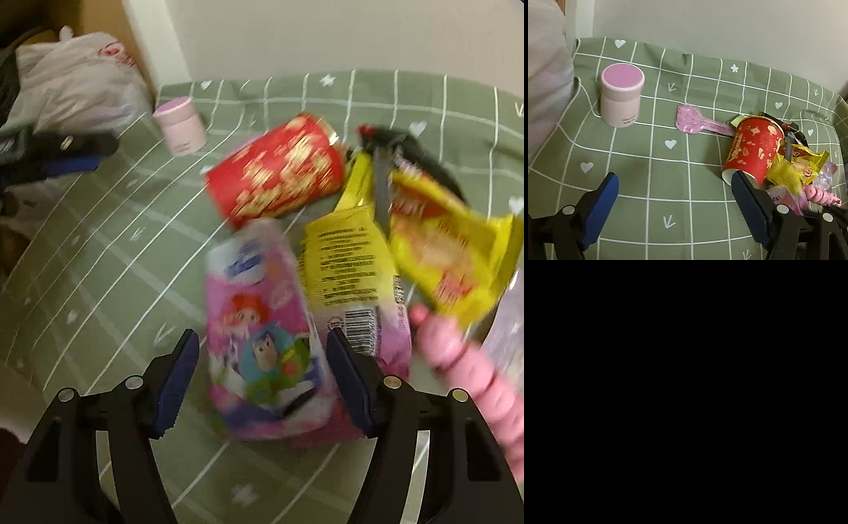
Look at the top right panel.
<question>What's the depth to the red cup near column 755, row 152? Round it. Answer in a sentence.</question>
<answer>The depth of the red cup near column 755, row 152 is 20 cm.</answer>
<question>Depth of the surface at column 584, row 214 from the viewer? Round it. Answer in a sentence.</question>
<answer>From the viewpoint of this photo, the surface at column 584, row 214 is 6 cm away.</answer>
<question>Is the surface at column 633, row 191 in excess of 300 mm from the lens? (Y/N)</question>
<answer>N</answer>
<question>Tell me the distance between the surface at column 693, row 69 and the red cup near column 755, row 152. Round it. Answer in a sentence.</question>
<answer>distance from the surface at column 693, row 69 to the red cup near column 755, row 152 is roughly 15 cm</answer>
